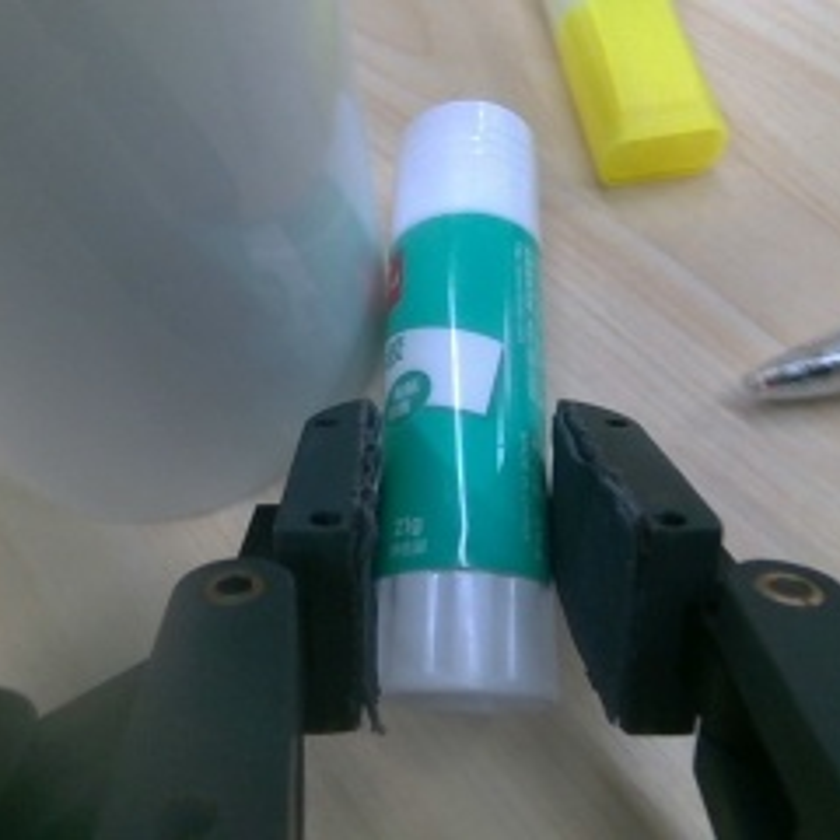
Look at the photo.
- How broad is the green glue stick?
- about 2.0 centimeters
